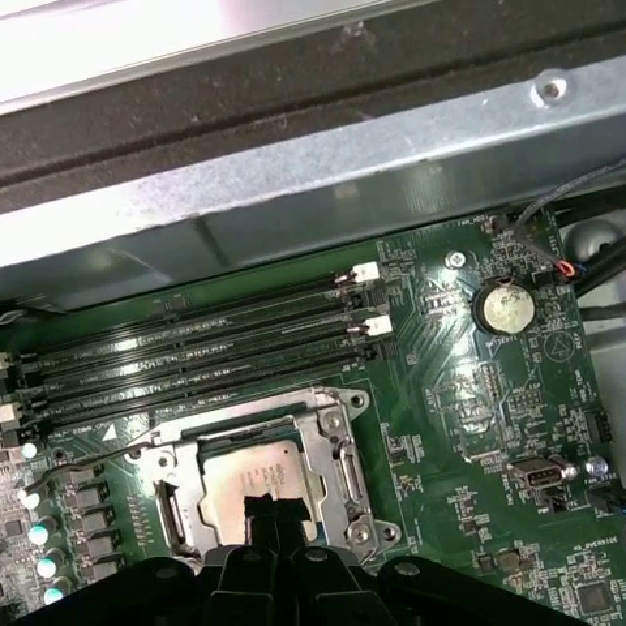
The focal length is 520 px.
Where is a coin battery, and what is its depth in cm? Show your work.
Location: (505, 308)
Endpoints: (503, 279), (503, 335)
Span in the image = 335 − 279 = 56 px
True span ≈ 2.2 cm
Distance = focal length × true span / span in the image = 520 × 2.2 / 56 = 20.4 cm
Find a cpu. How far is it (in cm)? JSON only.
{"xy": [249, 470], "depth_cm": 20.4}
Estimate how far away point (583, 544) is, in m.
0.206
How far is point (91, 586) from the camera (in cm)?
9.7
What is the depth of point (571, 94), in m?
0.063
